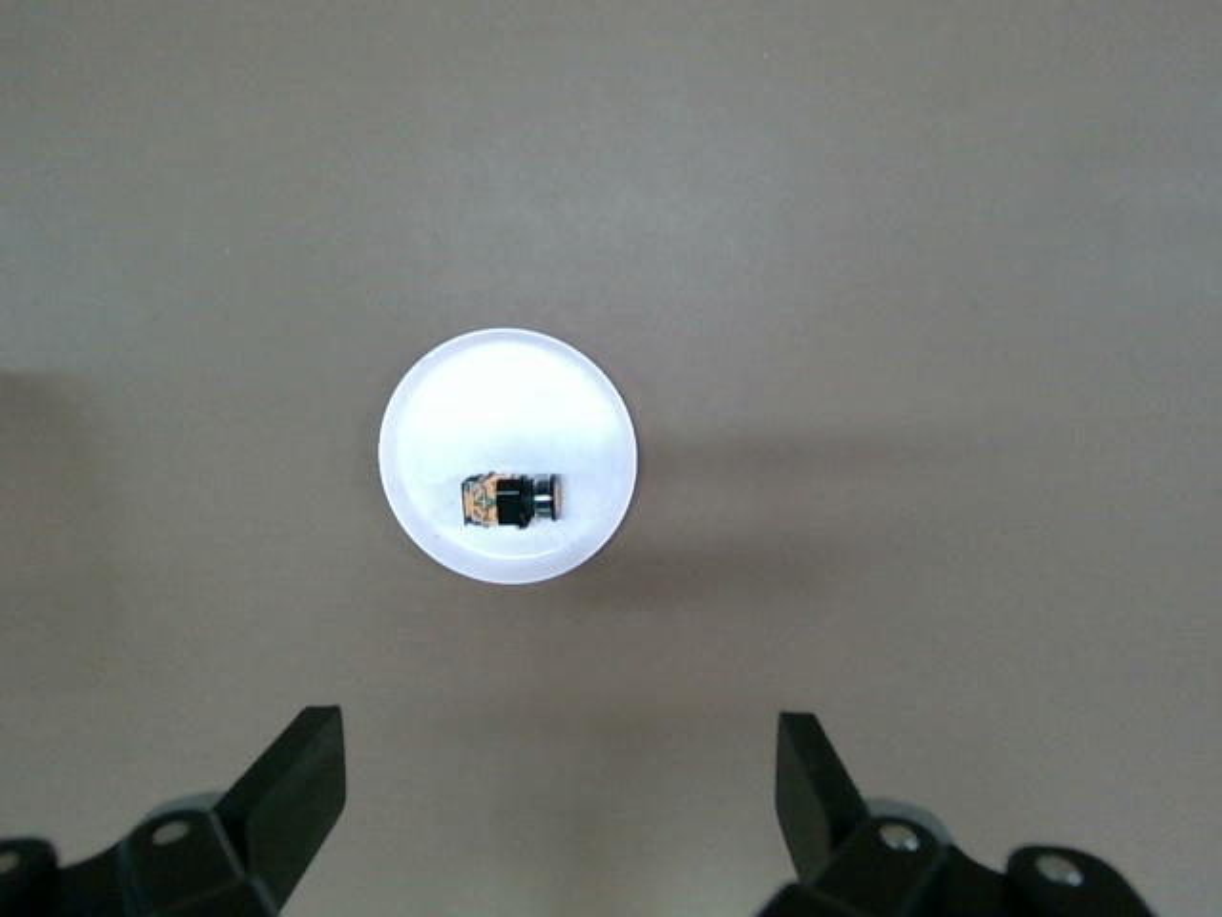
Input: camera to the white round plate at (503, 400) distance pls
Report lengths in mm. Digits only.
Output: 533
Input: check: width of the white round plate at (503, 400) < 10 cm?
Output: No.
